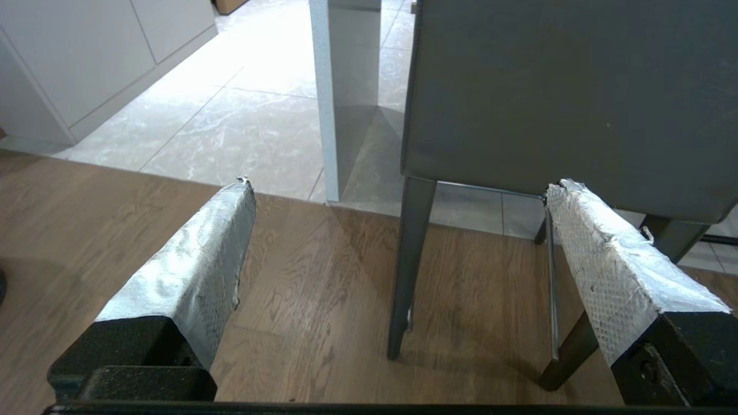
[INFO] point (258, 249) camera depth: 103.4 cm
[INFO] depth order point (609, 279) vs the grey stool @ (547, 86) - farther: the grey stool @ (547, 86)
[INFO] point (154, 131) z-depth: 140.1 cm
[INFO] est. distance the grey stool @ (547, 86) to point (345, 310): 70.5 cm
